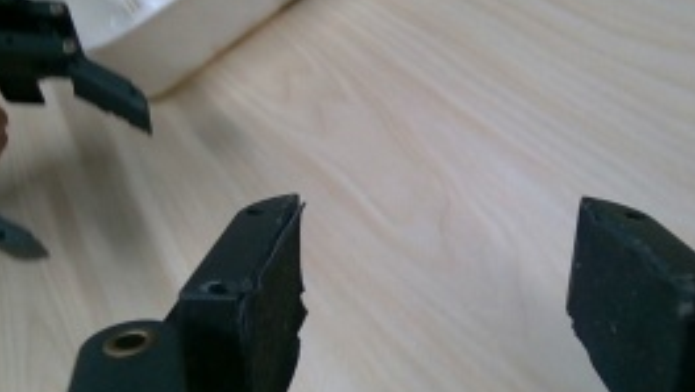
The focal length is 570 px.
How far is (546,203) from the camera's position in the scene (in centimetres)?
21.5

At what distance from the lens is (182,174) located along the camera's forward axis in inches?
12.33

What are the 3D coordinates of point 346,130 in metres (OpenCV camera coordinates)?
(0.000, -0.032, 0.283)

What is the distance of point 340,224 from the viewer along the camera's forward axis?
24.9 centimetres

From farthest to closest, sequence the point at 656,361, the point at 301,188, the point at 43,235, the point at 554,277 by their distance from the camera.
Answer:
the point at 43,235 > the point at 301,188 > the point at 554,277 > the point at 656,361

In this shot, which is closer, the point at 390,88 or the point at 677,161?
the point at 677,161

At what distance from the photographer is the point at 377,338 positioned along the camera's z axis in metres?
0.21

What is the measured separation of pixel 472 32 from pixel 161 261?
0.19 meters

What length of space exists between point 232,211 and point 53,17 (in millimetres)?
118

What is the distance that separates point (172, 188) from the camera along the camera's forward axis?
311mm

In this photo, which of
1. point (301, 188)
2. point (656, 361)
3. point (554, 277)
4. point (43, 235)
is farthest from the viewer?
point (43, 235)

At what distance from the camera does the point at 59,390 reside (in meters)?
0.26

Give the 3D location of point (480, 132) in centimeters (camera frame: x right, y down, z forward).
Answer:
(5.9, -2.8, 24.8)

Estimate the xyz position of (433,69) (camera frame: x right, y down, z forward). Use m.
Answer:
(0.043, -0.063, 0.284)

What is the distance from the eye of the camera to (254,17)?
356 mm

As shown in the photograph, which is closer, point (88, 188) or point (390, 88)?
point (390, 88)

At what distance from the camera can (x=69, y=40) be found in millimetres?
263

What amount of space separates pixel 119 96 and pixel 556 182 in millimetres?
192

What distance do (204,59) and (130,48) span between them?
0.147 feet

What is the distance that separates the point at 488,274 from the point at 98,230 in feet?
0.70

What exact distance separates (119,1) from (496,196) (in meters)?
0.34

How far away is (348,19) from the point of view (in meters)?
0.34
